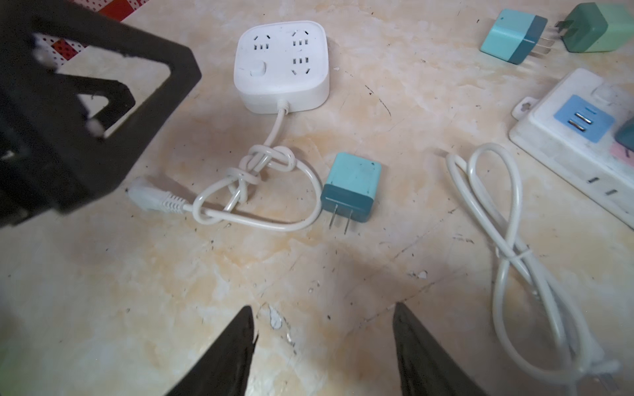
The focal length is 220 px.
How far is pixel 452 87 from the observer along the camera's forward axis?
0.779 ft

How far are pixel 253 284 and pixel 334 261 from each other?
0.223 feet

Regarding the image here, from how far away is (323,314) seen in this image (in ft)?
0.551

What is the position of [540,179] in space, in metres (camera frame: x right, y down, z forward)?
(0.192, -0.011, 0.195)

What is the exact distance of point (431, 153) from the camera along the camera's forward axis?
0.211 meters

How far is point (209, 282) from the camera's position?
182 mm

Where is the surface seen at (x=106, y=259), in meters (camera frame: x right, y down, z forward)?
(-0.190, 0.055, 0.195)

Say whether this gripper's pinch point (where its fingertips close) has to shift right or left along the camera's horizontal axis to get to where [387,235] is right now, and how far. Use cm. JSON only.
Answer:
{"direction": "right", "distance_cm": 5.6}

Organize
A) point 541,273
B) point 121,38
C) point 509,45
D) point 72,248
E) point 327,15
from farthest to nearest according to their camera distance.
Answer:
1. point 327,15
2. point 509,45
3. point 72,248
4. point 541,273
5. point 121,38

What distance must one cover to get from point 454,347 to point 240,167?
0.203 meters

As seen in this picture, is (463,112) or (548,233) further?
(463,112)

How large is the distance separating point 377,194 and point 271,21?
26.7cm

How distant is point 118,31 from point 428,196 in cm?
21.6

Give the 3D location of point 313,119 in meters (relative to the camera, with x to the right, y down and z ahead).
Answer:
(-0.008, -0.073, 0.235)

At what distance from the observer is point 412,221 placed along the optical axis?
18.9 cm

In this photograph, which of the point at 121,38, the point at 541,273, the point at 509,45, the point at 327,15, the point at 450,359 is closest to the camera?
the point at 450,359

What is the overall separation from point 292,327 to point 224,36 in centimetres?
33.4

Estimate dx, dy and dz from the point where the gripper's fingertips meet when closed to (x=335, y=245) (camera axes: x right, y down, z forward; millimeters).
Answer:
(14, -9, 92)

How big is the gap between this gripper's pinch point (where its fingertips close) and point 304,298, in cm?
8.4

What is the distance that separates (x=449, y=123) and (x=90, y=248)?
0.355m

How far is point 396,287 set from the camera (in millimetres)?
171

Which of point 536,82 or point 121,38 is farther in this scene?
point 536,82

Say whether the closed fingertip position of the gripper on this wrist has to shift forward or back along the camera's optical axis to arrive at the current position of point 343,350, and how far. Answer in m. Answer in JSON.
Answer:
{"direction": "forward", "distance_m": 0.065}

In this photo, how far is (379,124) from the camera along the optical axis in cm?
22.7

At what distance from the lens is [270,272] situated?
0.182m

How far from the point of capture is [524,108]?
21.9cm

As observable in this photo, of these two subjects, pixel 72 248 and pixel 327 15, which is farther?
pixel 327 15
